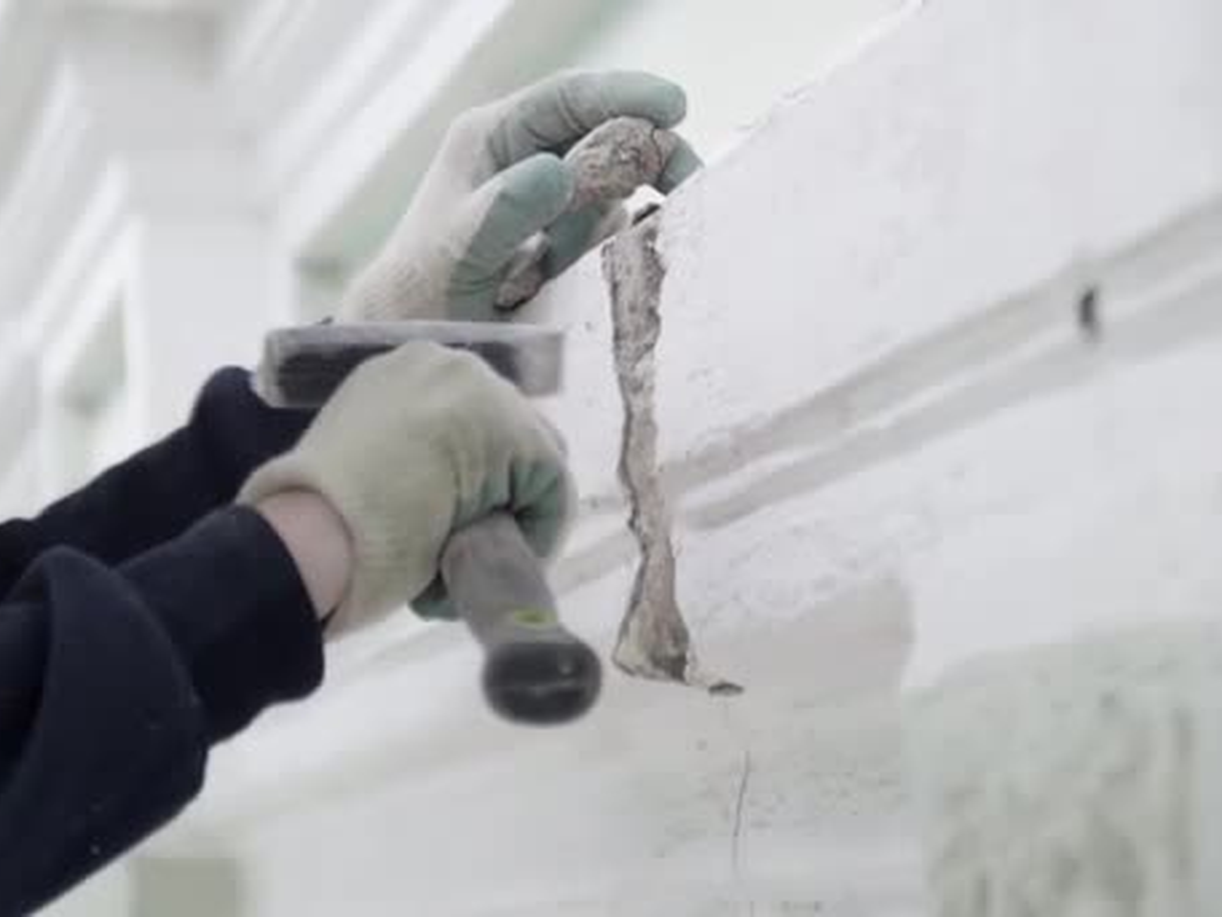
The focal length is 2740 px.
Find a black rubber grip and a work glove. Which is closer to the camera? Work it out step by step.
Black rubber grip: at (518, 626), depth: about 112.9 cm
Work glove: at (513, 197), depth: about 136.5 cm
Depths: 112.9 < 136.5
Closer: black rubber grip
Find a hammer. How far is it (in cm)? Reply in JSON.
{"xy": [481, 548], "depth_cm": 122.1}
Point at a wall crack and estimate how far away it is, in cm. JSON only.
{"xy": [641, 465], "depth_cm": 135.6}
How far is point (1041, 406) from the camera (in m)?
1.101
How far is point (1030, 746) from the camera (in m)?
1.093
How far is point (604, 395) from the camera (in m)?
1.394
